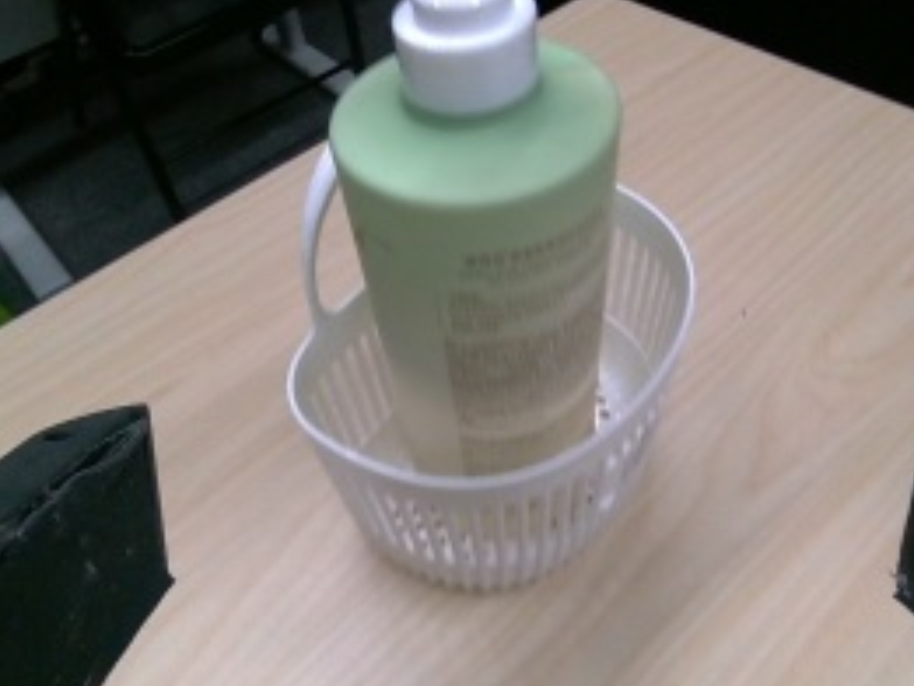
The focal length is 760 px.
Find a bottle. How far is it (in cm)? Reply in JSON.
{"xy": [474, 124], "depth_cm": 18.9}
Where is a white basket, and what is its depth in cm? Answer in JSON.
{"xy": [481, 533], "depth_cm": 27.0}
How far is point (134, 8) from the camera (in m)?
1.092
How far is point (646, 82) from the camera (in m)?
0.532
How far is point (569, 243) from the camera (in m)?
0.201
